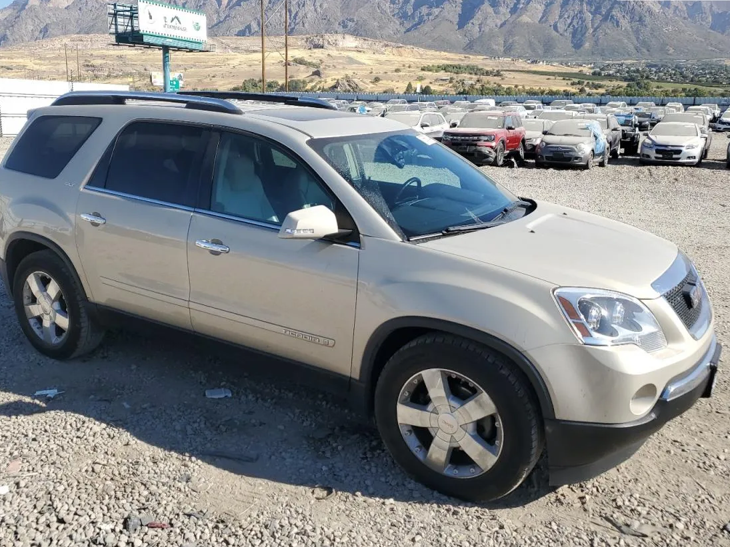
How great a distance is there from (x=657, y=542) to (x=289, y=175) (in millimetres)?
2591

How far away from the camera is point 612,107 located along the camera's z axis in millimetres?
42700

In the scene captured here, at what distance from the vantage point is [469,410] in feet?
11.2

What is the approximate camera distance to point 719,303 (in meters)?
7.04

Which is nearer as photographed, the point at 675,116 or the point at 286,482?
the point at 286,482

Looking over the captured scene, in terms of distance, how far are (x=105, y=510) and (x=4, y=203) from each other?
2.78 m

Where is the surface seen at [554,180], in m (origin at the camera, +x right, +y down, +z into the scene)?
(4.76, -2.35, 18.40)

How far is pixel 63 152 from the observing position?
16.5ft

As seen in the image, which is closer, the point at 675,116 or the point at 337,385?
the point at 337,385

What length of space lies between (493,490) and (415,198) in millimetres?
1644

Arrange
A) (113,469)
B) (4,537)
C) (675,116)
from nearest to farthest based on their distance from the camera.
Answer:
1. (4,537)
2. (113,469)
3. (675,116)

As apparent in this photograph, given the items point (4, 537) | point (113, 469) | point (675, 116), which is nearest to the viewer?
point (4, 537)

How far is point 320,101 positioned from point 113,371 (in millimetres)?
2445

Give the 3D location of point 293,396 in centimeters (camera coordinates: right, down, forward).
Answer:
(-47, 80, 469)

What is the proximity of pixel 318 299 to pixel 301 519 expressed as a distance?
110 centimetres

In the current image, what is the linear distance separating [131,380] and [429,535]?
2512 mm

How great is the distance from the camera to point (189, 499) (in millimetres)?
3525

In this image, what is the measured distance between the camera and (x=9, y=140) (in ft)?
95.1

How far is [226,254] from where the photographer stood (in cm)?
406

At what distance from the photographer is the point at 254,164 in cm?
418

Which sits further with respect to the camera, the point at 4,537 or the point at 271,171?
the point at 271,171

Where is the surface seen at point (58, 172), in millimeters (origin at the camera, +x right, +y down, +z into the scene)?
(-2111, -698, 4944)

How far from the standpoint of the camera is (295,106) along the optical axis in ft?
17.3
